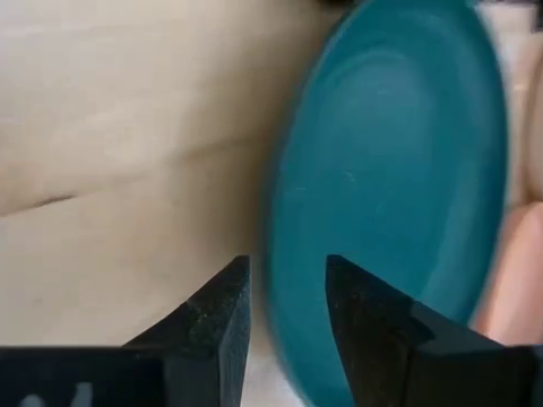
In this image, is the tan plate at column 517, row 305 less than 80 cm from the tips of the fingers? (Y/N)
Y.

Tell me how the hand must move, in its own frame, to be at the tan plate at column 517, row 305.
Right by 25.3 cm, down by 16.8 cm, forward by 21.4 cm.

